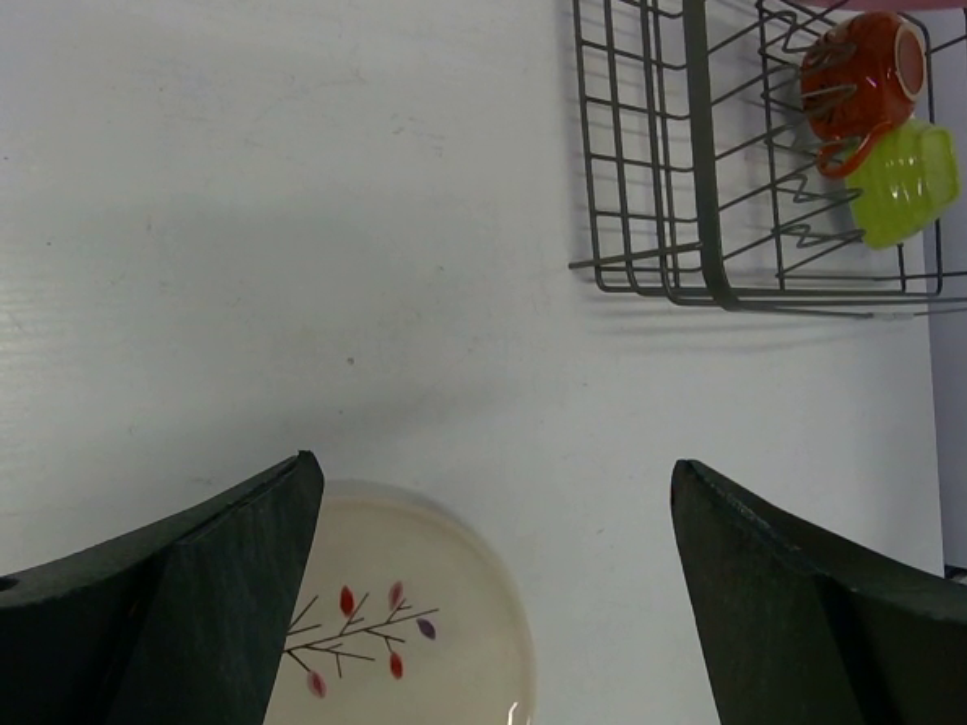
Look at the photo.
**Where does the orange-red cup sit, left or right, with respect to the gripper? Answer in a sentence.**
For the orange-red cup, it's right.

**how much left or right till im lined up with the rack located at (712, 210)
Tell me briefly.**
3 inches right or so.

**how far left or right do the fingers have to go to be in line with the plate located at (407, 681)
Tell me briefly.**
Roughly 2 inches left.

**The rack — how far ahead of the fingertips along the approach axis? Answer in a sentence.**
It's 6 inches.

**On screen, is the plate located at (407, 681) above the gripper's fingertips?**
No.

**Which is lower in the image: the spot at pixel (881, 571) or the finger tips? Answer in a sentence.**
The spot at pixel (881, 571) is lower in the image.

